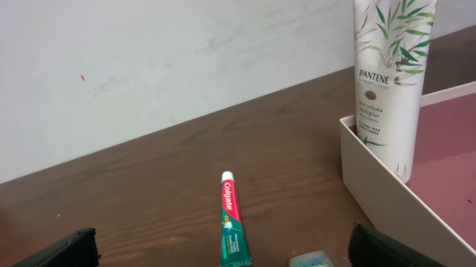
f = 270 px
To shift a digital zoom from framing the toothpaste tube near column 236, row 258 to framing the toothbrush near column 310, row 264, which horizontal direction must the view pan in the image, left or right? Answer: Right
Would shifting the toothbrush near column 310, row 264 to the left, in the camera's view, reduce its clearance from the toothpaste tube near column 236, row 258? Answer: Yes
